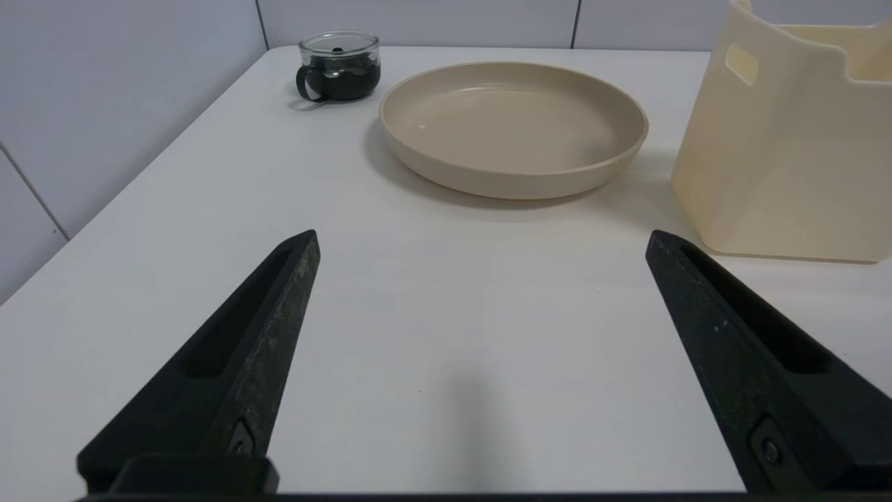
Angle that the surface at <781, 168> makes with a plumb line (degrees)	2
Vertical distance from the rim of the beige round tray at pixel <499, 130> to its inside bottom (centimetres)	2.8
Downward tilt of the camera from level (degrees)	41
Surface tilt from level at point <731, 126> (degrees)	87
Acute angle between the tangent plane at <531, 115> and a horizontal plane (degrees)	3
